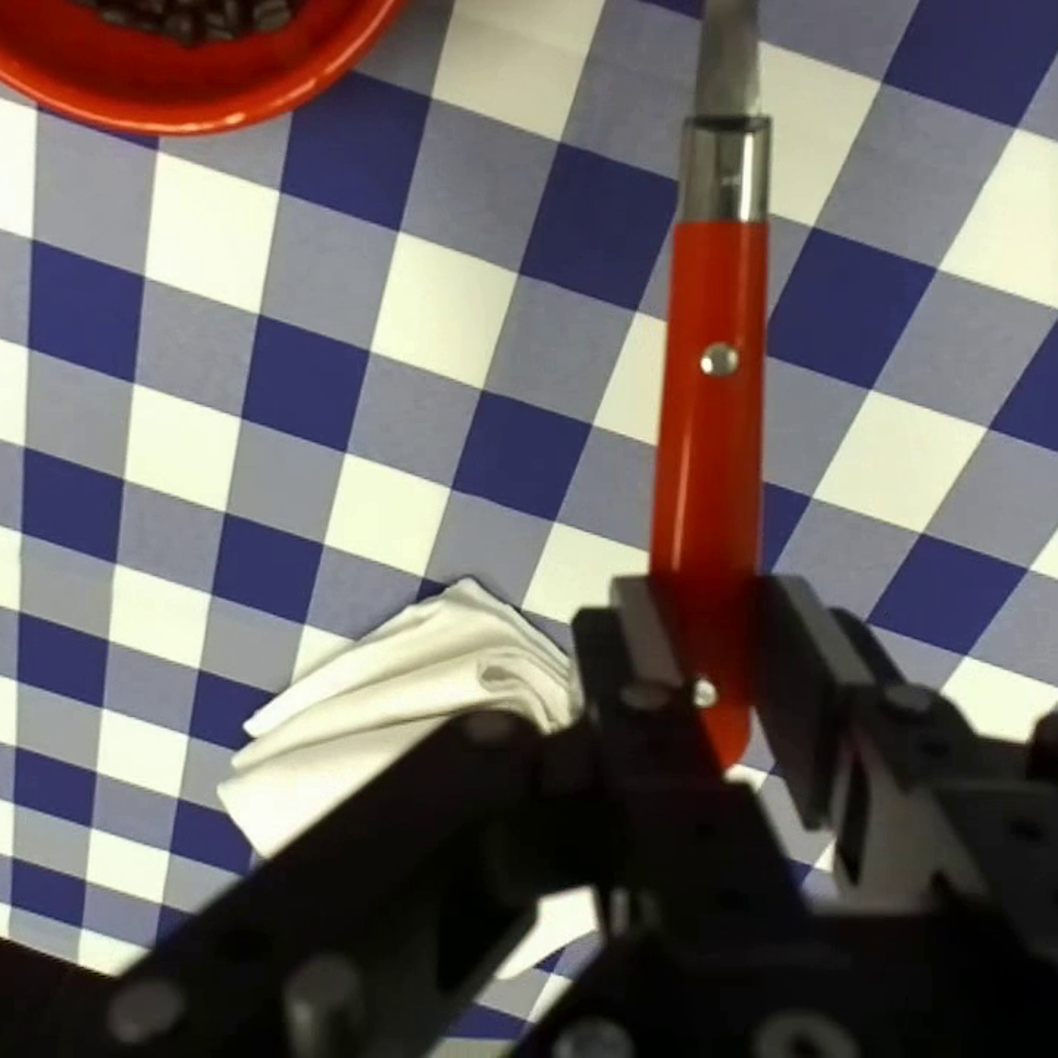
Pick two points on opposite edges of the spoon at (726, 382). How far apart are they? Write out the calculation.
True span ≈ 1.5 cm
Edges: (662, 379), (763, 385)
Span in pixels = √((763 − 662)² + (385 − 379)²) = 101 px
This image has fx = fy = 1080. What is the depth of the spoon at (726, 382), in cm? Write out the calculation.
Distance = focal length × true span ÷ span in pixels = 1080 × 1.5 ÷ 101 = 16.0 cm
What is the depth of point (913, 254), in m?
0.33
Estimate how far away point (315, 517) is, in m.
0.42
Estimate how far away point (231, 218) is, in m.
0.35
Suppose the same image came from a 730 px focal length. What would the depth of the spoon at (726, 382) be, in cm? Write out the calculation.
Distance = focal length × true span ÷ span in pixels = 730 × 1.5 ÷ 101 = 10.8 cm
